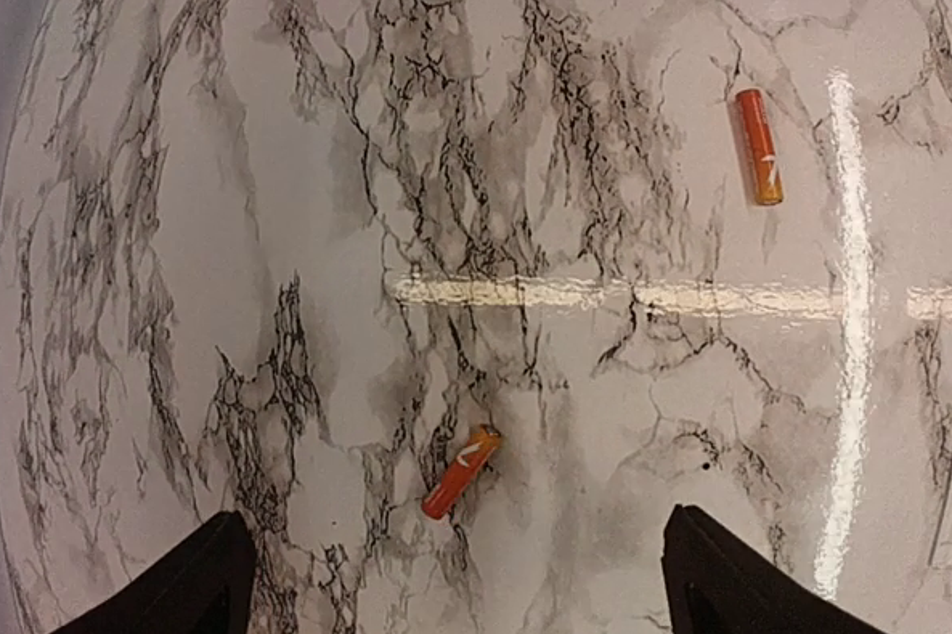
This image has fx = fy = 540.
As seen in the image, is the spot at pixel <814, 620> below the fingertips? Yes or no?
Yes.

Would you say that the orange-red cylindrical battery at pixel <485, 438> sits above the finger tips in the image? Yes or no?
Yes.

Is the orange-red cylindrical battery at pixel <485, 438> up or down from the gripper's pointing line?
Move down.

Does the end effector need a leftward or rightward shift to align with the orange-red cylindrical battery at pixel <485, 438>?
Pretty sure it's right.

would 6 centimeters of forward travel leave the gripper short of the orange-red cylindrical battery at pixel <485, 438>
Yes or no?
yes

